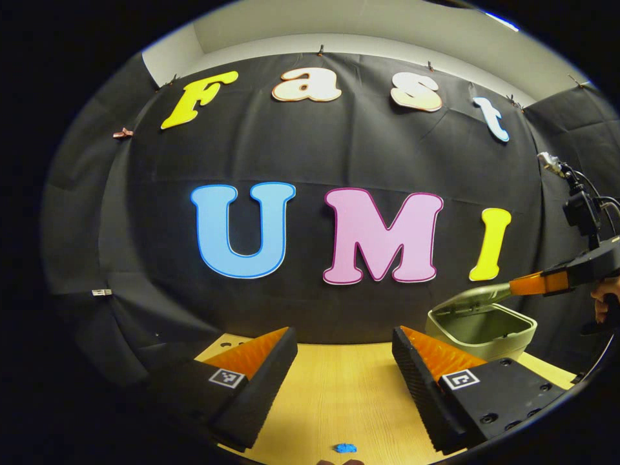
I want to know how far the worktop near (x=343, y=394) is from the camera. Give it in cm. About 37.5 centimetres.
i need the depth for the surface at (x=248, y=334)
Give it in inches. About 26.1 inches.
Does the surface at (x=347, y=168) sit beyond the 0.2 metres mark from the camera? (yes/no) Yes.
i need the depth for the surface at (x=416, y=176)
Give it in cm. About 52.7 centimetres.
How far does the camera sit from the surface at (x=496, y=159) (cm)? About 47.1 centimetres.
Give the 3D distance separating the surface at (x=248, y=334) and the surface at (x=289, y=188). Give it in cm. About 59.8 centimetres.
